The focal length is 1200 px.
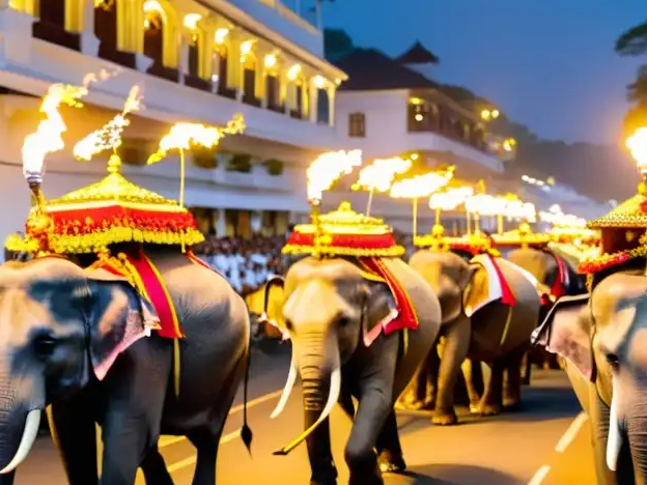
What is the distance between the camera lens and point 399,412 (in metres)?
14.1

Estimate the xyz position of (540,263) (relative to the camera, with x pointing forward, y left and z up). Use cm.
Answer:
(1671, -302, -29)

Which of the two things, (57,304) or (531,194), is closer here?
(57,304)

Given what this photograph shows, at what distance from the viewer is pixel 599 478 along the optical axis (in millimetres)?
7126

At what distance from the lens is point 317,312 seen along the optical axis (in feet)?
30.0

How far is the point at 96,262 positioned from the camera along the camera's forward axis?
776 centimetres

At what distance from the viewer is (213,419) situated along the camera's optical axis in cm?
851

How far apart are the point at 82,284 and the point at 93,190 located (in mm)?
1116

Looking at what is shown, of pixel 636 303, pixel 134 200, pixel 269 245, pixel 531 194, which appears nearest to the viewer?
pixel 636 303

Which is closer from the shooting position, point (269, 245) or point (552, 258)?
point (552, 258)

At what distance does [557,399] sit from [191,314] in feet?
29.4

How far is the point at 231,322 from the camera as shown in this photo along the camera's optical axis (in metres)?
8.44

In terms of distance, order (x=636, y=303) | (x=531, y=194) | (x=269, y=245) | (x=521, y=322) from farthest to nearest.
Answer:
1. (x=531, y=194)
2. (x=269, y=245)
3. (x=521, y=322)
4. (x=636, y=303)

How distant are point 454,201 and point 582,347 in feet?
29.0

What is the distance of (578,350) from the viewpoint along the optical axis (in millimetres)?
7124

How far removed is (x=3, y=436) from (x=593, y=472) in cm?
594

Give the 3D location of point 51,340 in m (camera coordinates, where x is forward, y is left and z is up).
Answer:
(6.69, 1.52, -0.55)

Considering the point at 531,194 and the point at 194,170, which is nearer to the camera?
the point at 194,170

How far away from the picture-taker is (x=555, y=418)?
45.8ft

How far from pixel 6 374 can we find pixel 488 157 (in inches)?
2127

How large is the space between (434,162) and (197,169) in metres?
21.9

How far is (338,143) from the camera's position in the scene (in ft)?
130

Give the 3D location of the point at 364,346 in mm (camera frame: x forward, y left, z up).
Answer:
(9507, -323, -822)
